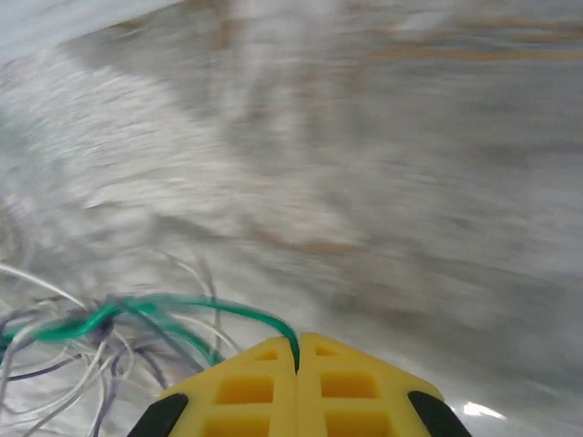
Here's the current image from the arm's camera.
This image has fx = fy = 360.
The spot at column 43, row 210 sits seventeen centimetres from the camera.
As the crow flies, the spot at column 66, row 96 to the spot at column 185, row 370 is thirteen centimetres.
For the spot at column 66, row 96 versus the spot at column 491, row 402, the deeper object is the spot at column 66, row 96.
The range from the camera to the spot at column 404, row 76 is ten centimetres.
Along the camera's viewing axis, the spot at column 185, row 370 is fourteen centimetres out.
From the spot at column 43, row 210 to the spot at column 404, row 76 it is seventeen centimetres.
